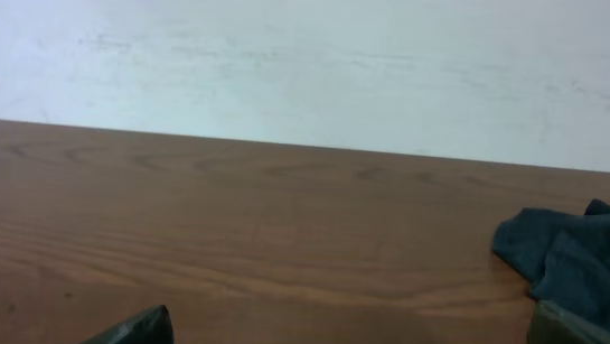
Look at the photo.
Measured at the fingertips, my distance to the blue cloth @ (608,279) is 29.7 centimeters.
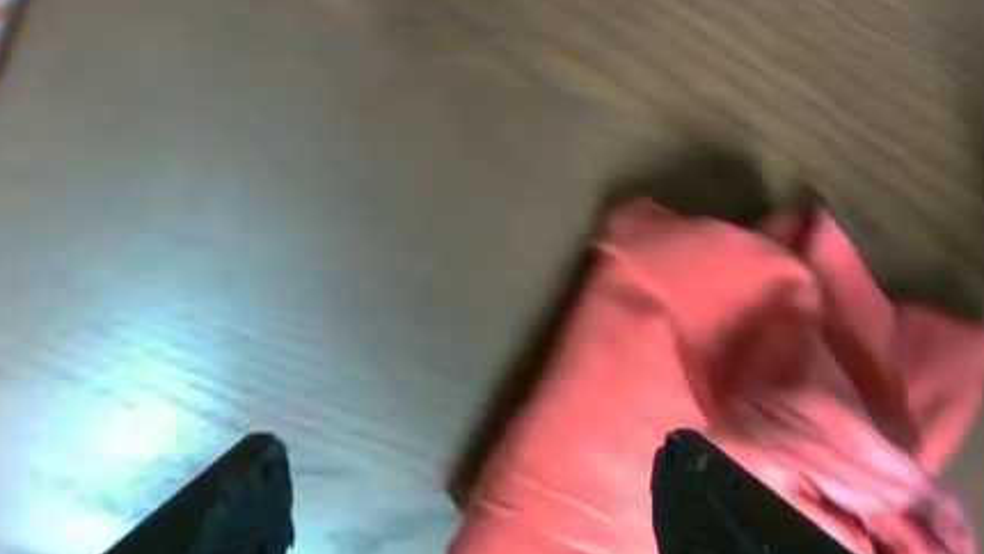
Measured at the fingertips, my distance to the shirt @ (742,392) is 20.1 centimeters.
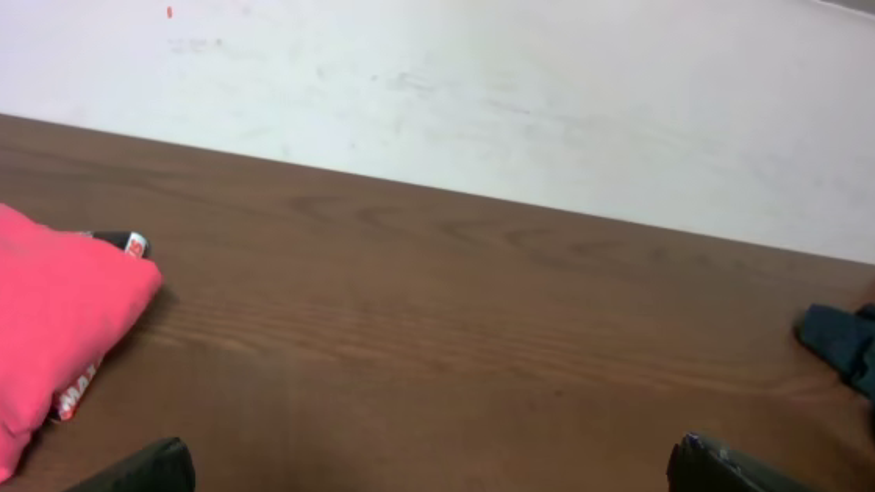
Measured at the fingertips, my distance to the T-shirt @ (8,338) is 36.6 centimeters.
